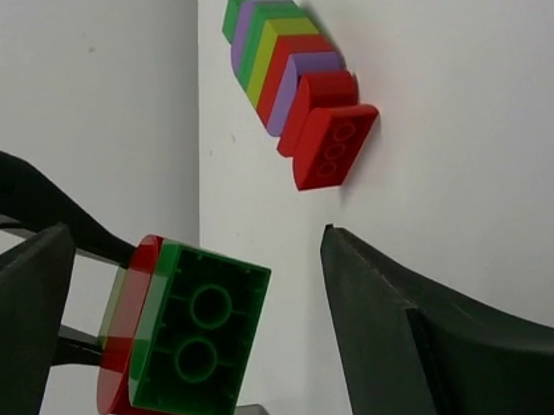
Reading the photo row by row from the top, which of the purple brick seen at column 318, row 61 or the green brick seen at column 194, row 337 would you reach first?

The purple brick

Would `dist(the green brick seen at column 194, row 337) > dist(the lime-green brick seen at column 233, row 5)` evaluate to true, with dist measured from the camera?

No

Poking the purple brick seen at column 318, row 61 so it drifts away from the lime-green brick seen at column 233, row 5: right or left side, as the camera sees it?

Left

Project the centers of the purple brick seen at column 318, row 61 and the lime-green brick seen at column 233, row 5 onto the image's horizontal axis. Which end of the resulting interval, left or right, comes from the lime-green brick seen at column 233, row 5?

Left

